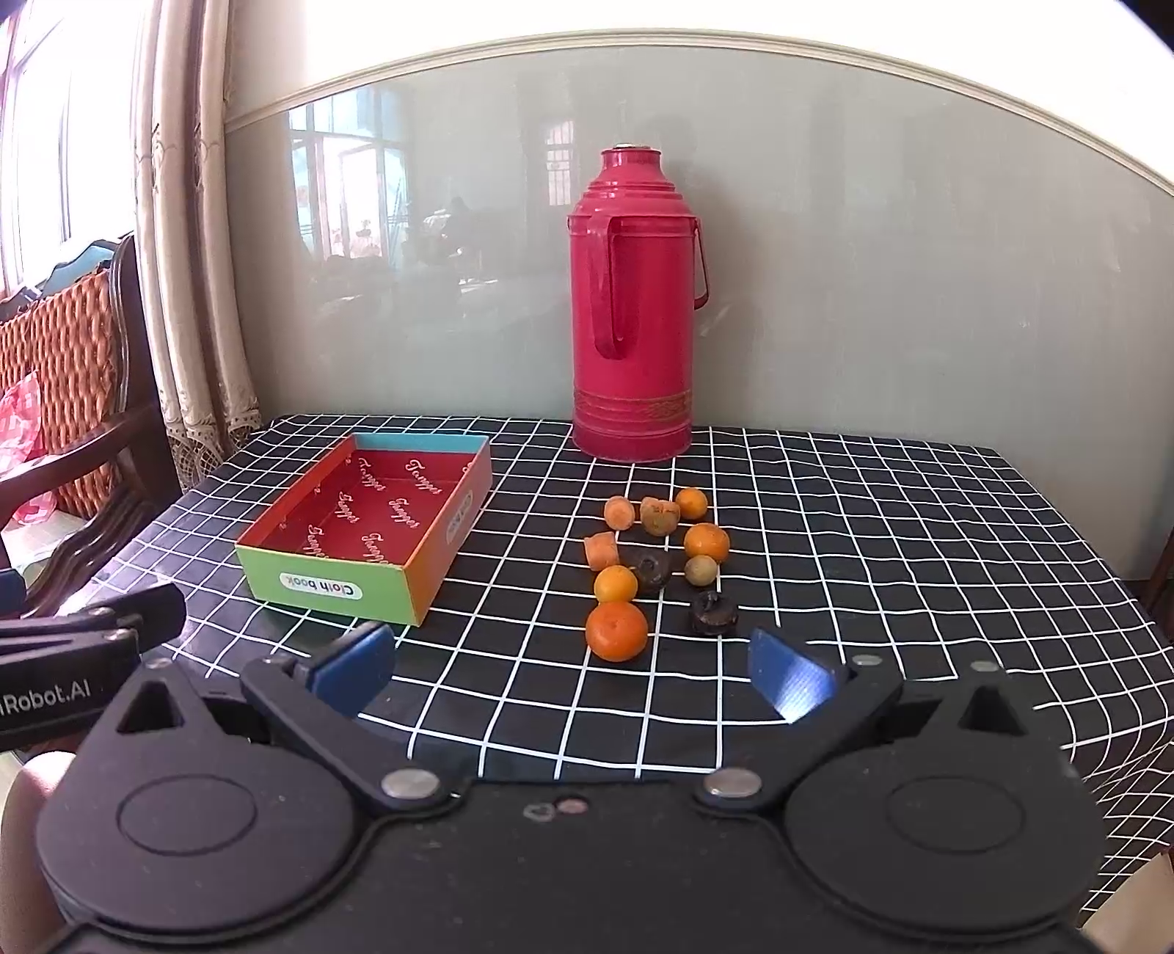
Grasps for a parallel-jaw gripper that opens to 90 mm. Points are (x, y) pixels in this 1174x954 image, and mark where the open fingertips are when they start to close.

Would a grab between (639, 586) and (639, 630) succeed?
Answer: No

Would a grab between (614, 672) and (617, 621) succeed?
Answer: Yes

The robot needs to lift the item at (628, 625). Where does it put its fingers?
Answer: [[559, 647], [671, 634]]

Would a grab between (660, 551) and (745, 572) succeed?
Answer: Yes

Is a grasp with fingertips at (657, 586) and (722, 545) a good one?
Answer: No

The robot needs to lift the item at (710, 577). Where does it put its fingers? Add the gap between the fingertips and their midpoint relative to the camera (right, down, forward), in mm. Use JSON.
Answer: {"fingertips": [[674, 541], [739, 583]], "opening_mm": 78, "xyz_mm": [111, 53, 450]}

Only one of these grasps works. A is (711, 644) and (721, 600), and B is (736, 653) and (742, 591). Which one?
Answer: A

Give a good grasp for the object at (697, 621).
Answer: [[675, 615], [749, 625]]

